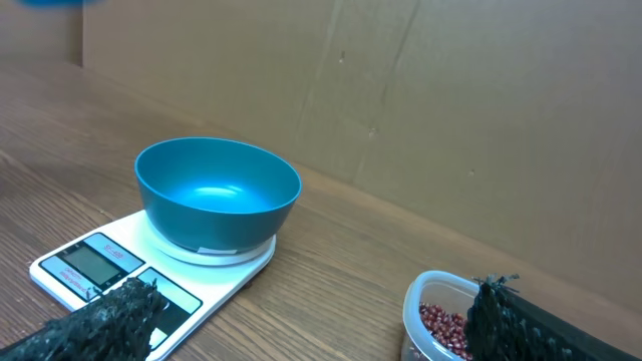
- After a vertical flip of this frame, where would the white scale near (123, 251) appear: left or right?
- left
- If only the left half of the picture were blacked out, would the white scale near (123, 251) be mostly blacked out too?
- yes
- Pulling the bright-blue bowl near (219, 187) toward the side edge of the photo it's closest to: right or left?
- left
